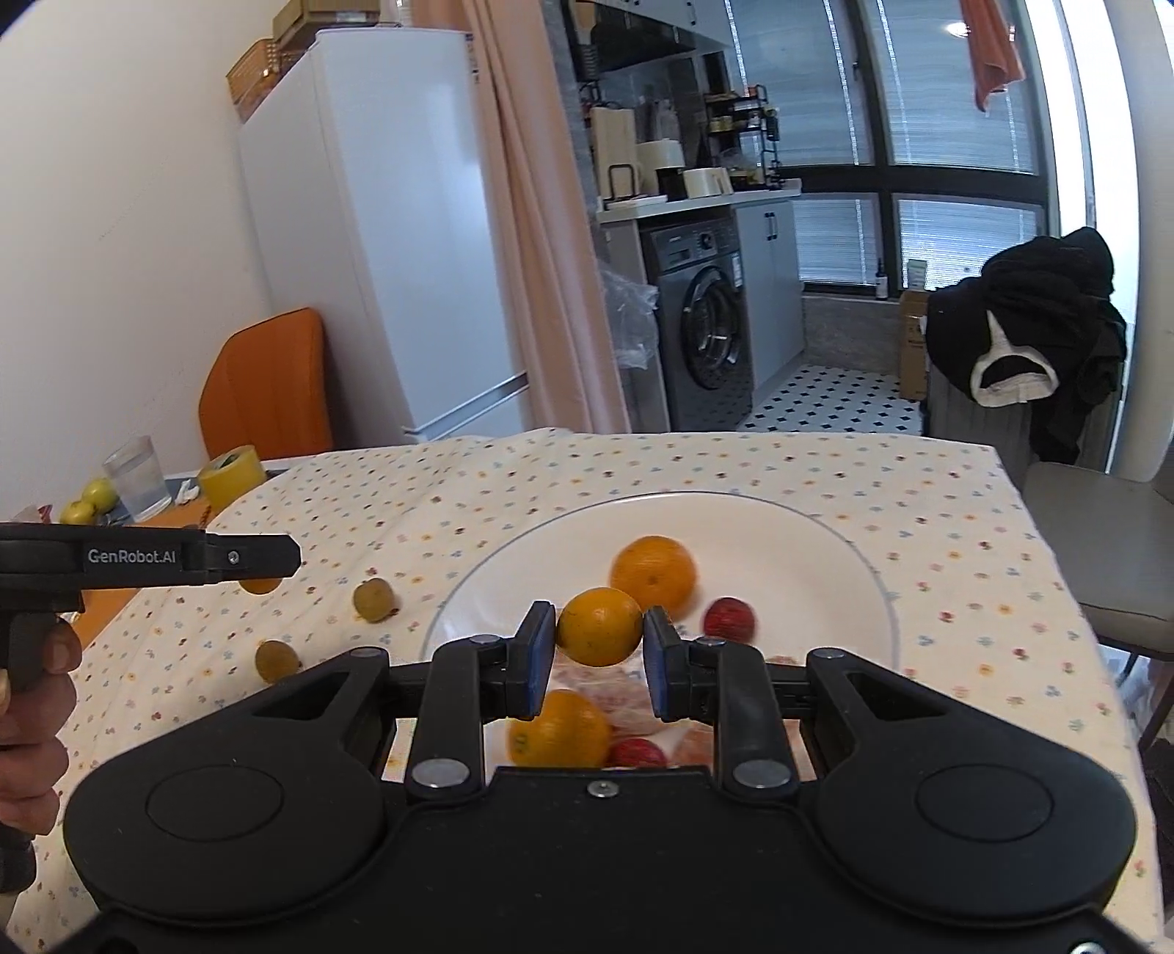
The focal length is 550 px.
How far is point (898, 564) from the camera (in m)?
0.271
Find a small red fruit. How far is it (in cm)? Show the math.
Pixel: (727, 617)
Edges: (704, 614), (756, 623)
Apparent size = √((756 − 704)² + (623 − 614)²) = 53 px
Real size ≈ 2.4 cm
Distance = focal length × real size ÷ apparent size = 550 × 2.4 ÷ 53 = 24.9 cm
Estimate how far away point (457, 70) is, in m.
0.897
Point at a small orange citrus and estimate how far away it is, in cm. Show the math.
Pixel: (654, 571)
Edges: (615, 558), (693, 589)
Apparent size = √((693 − 615)² + (589 − 558)²) = 84 px
Real size ≈ 4.0 cm
Distance = focal length × real size ÷ apparent size = 550 × 4.0 ÷ 84 = 26.2 cm
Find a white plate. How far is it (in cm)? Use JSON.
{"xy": [808, 584], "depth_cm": 24.5}
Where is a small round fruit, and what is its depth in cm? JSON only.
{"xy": [596, 630], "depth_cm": 13.0}
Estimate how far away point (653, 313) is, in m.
1.542
